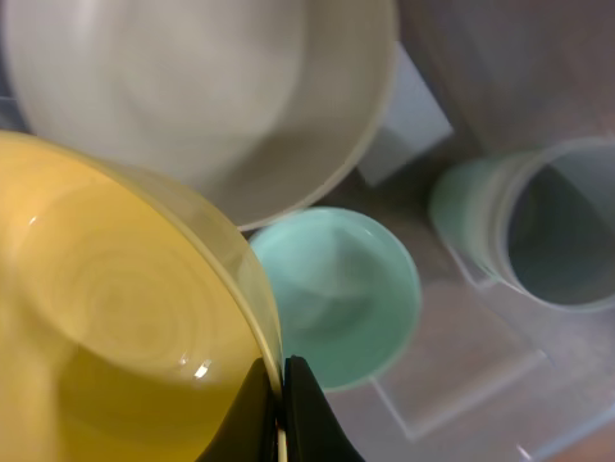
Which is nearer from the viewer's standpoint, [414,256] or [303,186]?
[303,186]

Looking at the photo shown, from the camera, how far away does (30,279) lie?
136 mm

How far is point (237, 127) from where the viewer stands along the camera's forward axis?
10.65 inches

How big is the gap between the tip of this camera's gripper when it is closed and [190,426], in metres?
0.064

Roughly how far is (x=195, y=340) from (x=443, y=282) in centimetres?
23.3

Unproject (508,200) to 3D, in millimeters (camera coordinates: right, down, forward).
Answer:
(89, -13, 189)

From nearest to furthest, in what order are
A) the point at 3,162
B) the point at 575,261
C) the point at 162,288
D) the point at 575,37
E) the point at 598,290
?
1. the point at 3,162
2. the point at 162,288
3. the point at 598,290
4. the point at 575,261
5. the point at 575,37

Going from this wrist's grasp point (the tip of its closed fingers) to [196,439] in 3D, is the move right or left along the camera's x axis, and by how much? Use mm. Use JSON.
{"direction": "left", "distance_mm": 31}

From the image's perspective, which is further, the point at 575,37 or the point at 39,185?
the point at 575,37

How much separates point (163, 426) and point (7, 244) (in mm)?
81

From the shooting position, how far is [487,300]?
1.080ft

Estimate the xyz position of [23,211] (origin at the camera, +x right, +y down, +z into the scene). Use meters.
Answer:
(-0.092, -0.006, 0.129)

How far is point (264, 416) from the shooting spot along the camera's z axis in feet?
0.219

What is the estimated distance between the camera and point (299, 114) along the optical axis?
0.884ft

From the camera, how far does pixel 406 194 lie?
0.310m

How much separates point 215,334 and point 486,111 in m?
0.261

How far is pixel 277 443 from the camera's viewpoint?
0.080m

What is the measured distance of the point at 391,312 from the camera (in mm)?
283

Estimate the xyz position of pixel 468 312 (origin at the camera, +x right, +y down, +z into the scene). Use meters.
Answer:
(0.125, 0.063, 0.330)

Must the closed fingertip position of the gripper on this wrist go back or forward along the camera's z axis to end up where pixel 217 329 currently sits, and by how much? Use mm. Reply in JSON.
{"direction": "forward", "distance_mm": 42}

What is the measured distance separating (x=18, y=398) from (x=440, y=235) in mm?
274

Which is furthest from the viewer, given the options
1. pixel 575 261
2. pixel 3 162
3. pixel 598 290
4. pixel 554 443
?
pixel 554 443

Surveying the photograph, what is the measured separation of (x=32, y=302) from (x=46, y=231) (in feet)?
0.085

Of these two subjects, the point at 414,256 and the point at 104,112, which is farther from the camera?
the point at 414,256

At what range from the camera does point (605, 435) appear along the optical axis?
0.357 meters

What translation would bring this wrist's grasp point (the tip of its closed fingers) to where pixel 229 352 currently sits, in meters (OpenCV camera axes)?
(-0.020, 0.006, 0.042)

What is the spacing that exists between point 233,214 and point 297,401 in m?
0.180
